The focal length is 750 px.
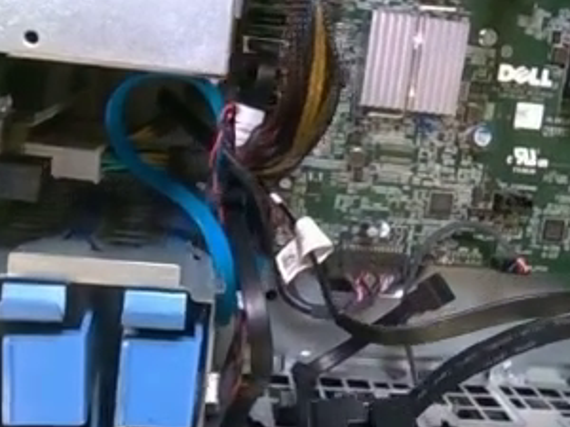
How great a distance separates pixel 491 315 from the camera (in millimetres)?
353

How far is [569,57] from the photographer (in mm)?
335

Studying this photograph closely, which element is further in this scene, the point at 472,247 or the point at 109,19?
the point at 472,247

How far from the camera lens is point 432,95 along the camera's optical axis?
1.061 ft

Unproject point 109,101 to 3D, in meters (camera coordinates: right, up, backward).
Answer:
(-0.058, 0.037, -0.247)

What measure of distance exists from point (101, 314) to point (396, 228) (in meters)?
0.170

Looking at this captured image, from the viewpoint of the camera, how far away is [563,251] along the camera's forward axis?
360mm

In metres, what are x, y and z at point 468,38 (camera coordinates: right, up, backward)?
(0.079, 0.075, -0.319)

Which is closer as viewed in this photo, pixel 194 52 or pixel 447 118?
pixel 194 52

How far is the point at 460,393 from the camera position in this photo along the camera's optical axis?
36.3 centimetres

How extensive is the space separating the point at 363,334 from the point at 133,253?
16.6 cm

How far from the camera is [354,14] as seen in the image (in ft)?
1.053

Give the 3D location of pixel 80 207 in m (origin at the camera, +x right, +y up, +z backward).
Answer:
(-0.066, 0.002, -0.244)

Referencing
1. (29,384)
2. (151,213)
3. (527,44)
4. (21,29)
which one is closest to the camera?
(21,29)

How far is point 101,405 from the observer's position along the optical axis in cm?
22.5

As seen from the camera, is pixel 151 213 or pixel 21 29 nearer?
pixel 21 29

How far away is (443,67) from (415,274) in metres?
0.095

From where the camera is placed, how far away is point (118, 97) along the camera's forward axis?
0.248m

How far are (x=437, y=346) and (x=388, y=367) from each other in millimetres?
34

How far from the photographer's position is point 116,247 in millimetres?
210

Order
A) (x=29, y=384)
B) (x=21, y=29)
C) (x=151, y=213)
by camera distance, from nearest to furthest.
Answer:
(x=21, y=29) < (x=29, y=384) < (x=151, y=213)

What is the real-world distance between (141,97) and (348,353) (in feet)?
0.506

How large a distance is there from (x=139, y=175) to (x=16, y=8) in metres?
0.089
